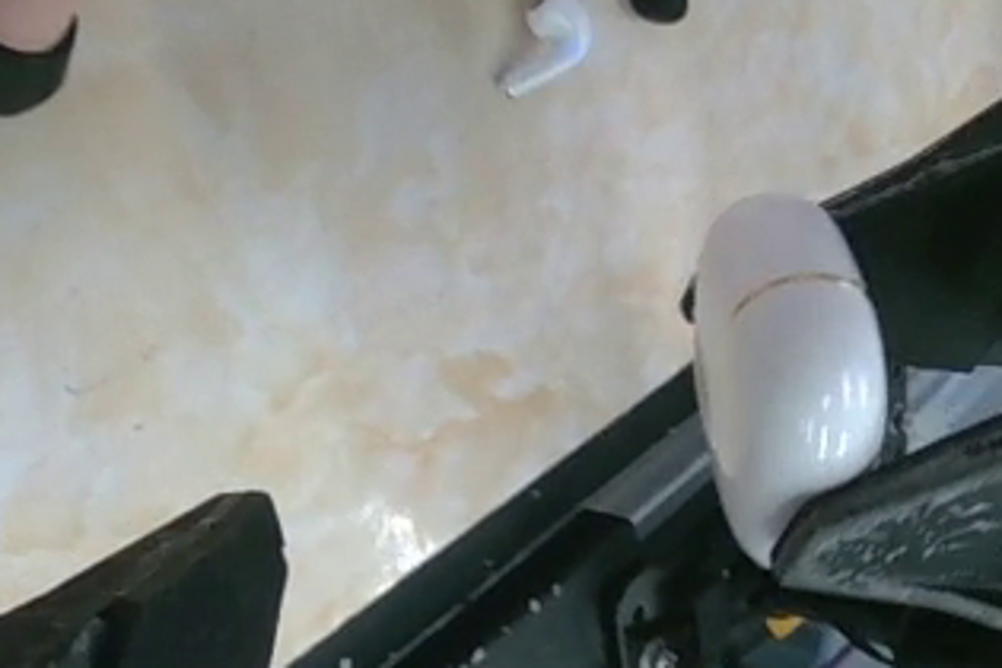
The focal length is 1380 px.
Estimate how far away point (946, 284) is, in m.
0.23
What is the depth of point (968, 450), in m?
0.19
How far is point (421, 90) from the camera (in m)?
0.33
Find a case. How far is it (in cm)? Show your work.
Pixel: (790, 376)
Edge pixels: (754, 195), (814, 495)
Apparent size = sqrt((814 - 754)**2 + (495 - 195)**2) = 306 px
True size ~ 4.4 cm
Depth = focal length * true size / apparent size = 1380 * 4.4 / 306 = 19.8 cm
